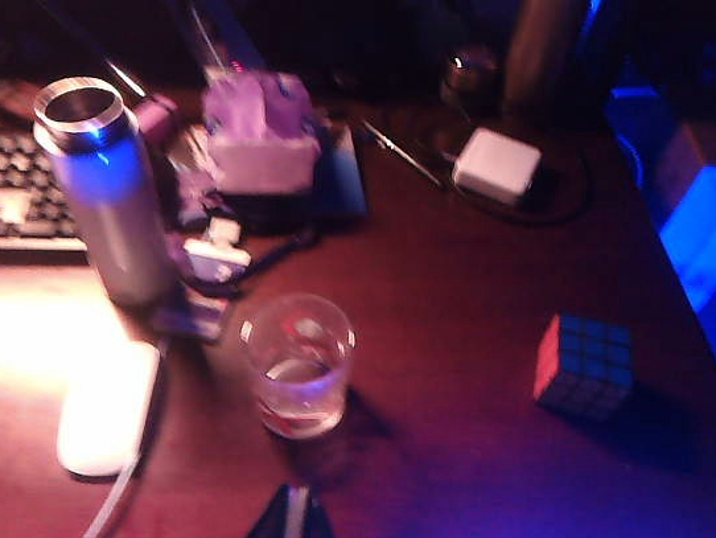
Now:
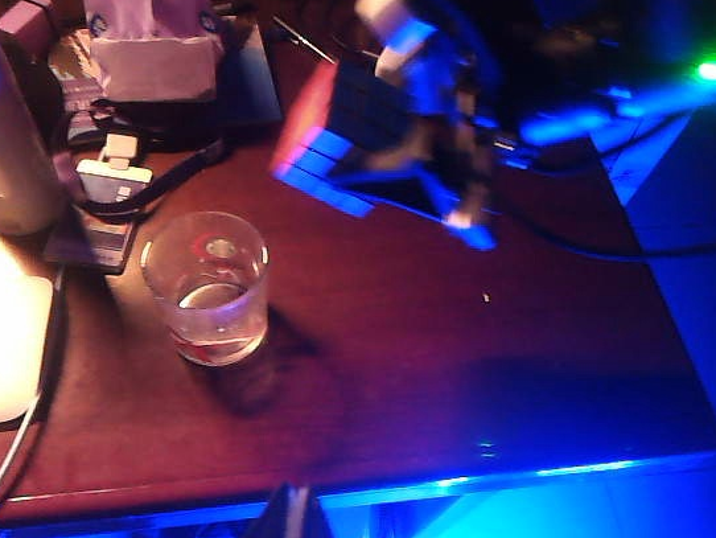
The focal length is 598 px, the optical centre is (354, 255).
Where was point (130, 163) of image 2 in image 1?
[231, 245]
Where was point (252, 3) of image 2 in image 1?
[346, 110]
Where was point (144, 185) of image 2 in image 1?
[243, 266]
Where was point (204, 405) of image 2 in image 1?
[282, 475]
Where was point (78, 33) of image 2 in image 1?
[193, 130]
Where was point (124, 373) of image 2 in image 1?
[213, 438]
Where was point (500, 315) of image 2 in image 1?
[569, 410]
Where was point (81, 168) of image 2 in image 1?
[190, 248]
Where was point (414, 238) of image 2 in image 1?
[487, 330]
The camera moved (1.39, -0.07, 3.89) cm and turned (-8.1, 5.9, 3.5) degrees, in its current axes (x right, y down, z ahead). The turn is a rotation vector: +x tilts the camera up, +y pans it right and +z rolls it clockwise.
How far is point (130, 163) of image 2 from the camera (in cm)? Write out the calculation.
In image 1: (231, 245)
Lens distortion: small
Without the rotation = (231, 245) rotated by (8.1, -5.9, -3.5) degrees = (160, 168)
Parallax in x = 160 − 130 = 30 px
Pixels from centre = 160 − 354 = -194 px
Depth = (focal length × move right − pixels from centre × move ahead) / parallax = (598 × 1.39 − (-194) × 3.89) / 30 = (831.22 − (-754.66)) / 30 = 1585.88 / 30 = 52.9 cm
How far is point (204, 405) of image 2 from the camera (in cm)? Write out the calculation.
In image 1: (282, 475)
Lens distortion: small
Without the rotation = (282, 475) rotated by (8.1, -5.9, -3.5) degrees = (234, 392)
Parallax in x = 234 − 204 = 30 px
Pixels from centre = 234 − 354 = -120 px
Depth = (focal length × move right − pixels from centre × move ahead) / parallax = (598 × 1.39 − (-120) × 3.89) / 30 = (831.22 − (-466.8)) / 30 = 1298.02 / 30 = 43.3 cm
